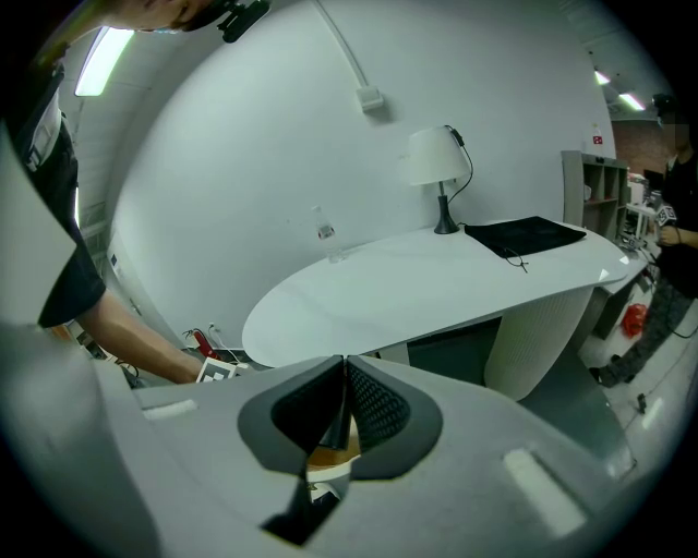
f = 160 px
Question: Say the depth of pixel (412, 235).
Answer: 64.7 cm.

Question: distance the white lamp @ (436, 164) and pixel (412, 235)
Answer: 29.6 cm.

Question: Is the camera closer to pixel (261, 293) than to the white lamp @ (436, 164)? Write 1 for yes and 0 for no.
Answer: 0

